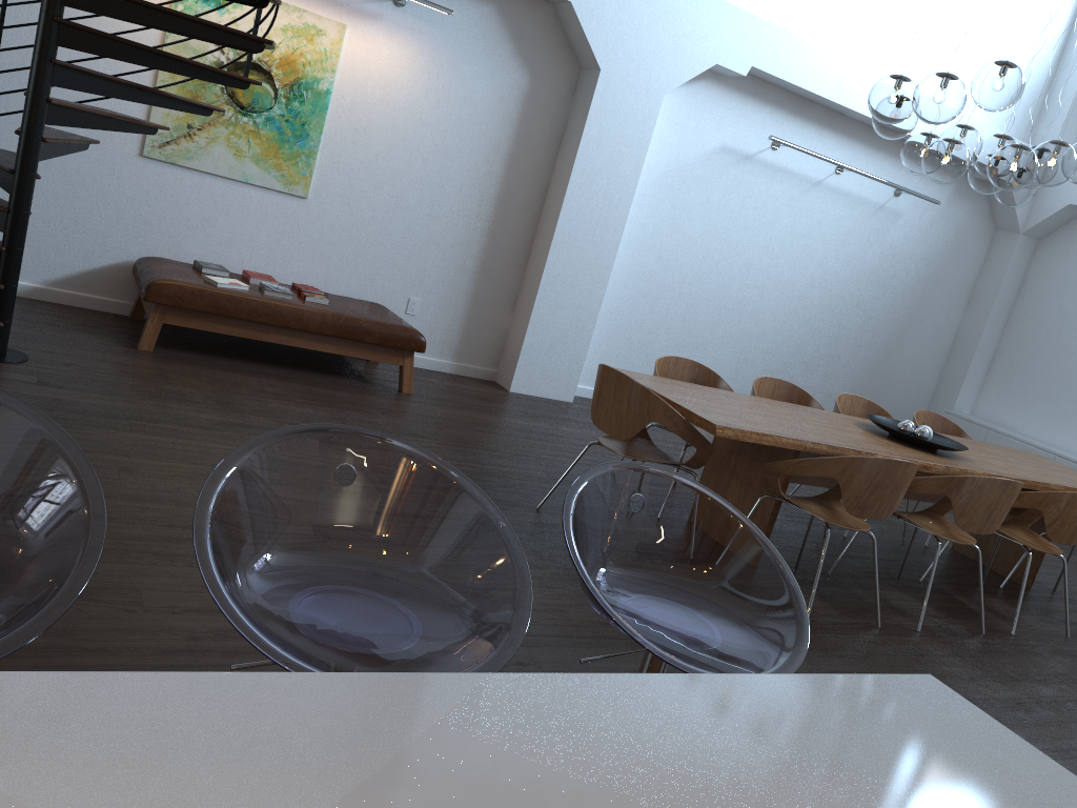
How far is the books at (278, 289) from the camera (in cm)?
608.7
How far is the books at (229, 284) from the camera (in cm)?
588.8
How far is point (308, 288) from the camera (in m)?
6.500
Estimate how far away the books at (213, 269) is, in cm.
621.0
